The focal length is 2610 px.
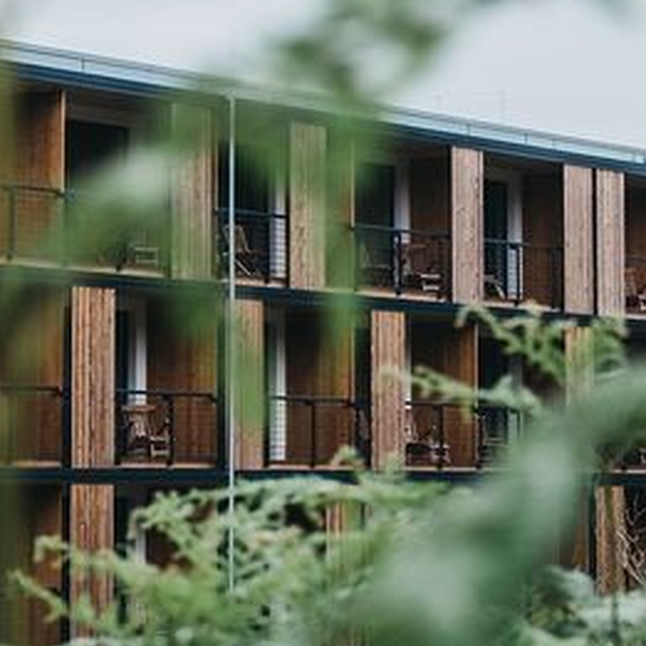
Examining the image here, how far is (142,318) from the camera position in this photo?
32587 mm

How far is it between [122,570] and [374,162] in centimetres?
76

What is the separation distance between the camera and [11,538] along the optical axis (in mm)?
2066

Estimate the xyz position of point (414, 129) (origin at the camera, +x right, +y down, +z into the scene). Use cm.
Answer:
(119, -251, 3395)

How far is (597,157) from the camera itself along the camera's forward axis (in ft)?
124

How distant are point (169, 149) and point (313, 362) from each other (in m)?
32.6

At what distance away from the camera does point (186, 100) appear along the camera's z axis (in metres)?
2.06

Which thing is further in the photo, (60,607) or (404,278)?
(404,278)

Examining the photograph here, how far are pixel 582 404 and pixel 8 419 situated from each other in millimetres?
447

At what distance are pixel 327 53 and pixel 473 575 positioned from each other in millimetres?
451

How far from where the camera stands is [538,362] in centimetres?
277

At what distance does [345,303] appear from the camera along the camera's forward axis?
1.99 meters

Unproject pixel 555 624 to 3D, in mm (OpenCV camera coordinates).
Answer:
(244, 316, 2759)

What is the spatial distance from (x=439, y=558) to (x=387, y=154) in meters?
0.53

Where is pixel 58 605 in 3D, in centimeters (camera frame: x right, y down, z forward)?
(-29, 31, 294)

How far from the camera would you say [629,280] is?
128ft

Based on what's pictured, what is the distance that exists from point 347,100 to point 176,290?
0.21 metres

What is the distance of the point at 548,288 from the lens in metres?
37.4

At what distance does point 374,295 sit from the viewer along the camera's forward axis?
111ft
